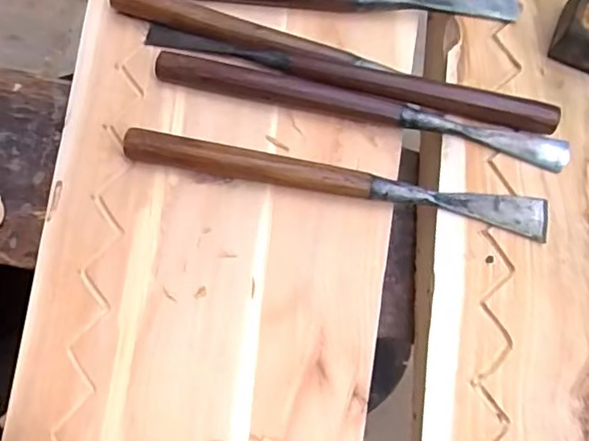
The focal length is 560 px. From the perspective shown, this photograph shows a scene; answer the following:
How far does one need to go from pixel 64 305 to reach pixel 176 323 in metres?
0.064

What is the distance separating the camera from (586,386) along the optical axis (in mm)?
310

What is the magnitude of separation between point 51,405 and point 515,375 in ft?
0.831

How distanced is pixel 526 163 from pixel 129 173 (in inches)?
9.60

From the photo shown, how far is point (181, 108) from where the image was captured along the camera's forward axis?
0.356m

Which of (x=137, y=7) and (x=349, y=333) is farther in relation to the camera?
(x=137, y=7)

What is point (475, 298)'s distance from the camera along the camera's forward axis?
32.2 centimetres

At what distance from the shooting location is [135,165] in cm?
34.3

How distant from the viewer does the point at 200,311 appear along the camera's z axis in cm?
31.8

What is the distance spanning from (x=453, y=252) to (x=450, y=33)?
0.500 ft

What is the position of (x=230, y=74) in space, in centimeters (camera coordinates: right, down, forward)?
(-3.9, -9.0, 34.4)

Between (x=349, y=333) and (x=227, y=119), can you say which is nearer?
(x=349, y=333)

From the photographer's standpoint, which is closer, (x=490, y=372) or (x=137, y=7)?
(x=490, y=372)

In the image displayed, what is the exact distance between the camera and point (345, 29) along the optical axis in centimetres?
38.6

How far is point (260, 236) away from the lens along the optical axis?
0.334 metres

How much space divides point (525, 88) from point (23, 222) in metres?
0.352

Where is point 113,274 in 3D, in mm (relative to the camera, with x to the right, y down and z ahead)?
(-105, 31, 323)

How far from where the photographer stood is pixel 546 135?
34.0 centimetres

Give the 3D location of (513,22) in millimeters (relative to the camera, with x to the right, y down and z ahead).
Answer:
(145, -131, 371)

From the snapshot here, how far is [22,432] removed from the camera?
29.4 centimetres

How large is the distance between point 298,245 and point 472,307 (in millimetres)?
107
